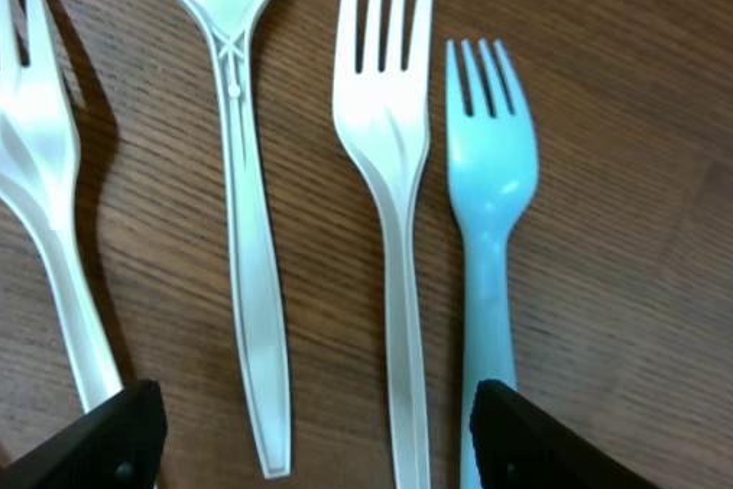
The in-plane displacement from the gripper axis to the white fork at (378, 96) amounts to 1.5 centimetres to the right and 5.1 centimetres up.
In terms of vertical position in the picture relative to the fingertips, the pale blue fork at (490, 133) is further up.
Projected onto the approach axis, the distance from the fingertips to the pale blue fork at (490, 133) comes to 5.5 centimetres.
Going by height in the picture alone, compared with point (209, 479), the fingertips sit higher.
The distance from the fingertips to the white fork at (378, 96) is 7.9 centimetres.
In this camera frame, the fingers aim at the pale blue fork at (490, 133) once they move up.
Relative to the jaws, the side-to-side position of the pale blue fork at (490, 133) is 4.6 centimetres to the right.
